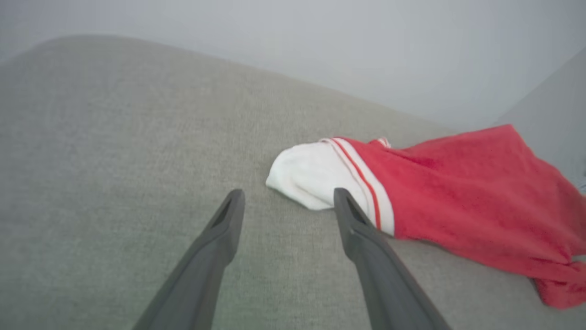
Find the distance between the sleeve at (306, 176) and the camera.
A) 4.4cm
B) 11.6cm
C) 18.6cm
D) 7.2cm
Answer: C
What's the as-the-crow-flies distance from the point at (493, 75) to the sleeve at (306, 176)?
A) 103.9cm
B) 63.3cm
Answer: B
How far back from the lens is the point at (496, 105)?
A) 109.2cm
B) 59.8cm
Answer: B
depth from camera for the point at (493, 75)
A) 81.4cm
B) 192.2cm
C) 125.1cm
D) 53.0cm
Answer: D
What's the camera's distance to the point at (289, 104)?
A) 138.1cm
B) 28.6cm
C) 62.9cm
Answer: B
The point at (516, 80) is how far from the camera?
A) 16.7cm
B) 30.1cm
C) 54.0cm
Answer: C
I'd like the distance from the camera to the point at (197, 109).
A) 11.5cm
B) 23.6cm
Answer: B
